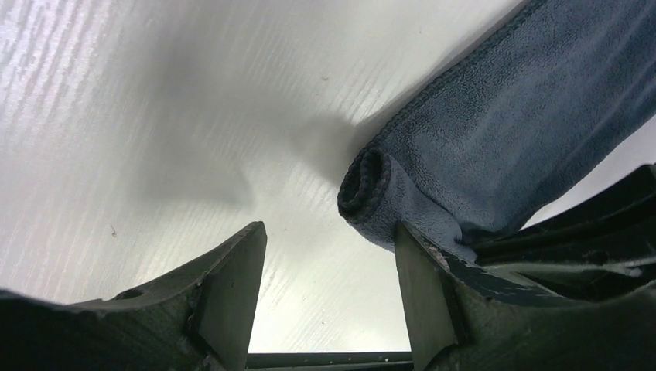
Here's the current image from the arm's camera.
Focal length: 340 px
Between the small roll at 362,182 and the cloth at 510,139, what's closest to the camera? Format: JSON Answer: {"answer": "small roll"}
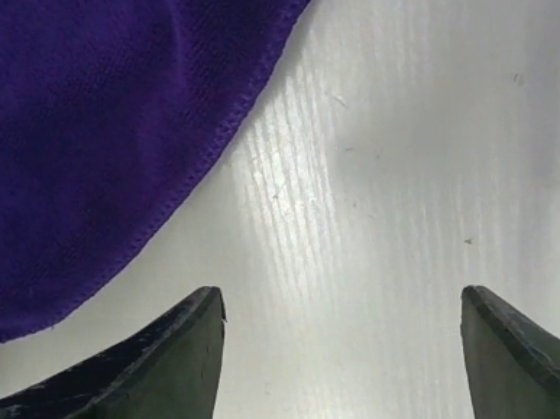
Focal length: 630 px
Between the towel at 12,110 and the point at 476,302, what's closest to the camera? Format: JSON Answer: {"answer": "point at 476,302"}
